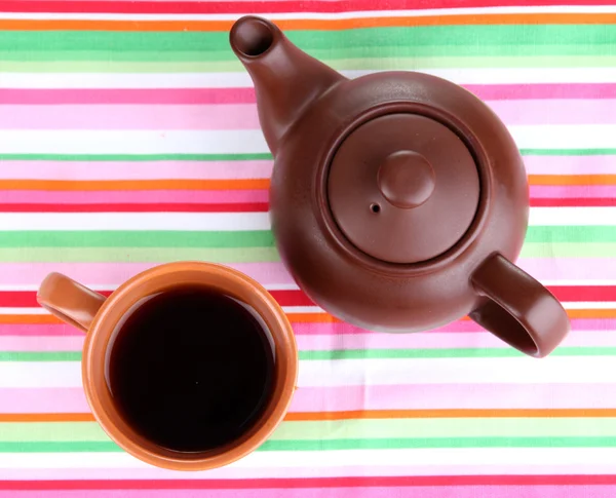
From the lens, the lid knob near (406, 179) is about 391 millimetres away.
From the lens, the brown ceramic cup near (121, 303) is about 433 millimetres away.
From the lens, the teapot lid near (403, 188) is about 392 millimetres away.
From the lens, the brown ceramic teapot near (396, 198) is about 395 millimetres away.
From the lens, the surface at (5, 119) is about 536 millimetres away.
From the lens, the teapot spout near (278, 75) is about 442 millimetres away.
